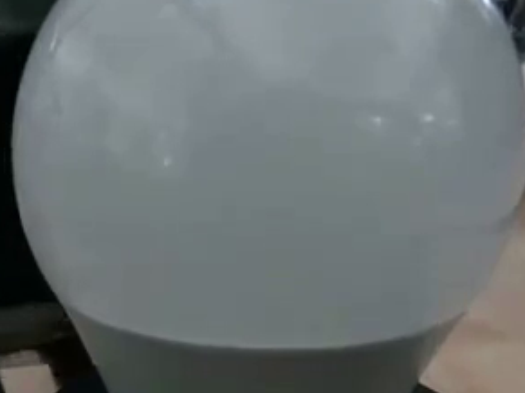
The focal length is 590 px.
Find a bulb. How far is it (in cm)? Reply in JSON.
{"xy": [269, 217], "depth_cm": 5.6}
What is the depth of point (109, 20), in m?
0.060
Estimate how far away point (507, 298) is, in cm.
30.8
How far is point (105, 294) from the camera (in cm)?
6.1
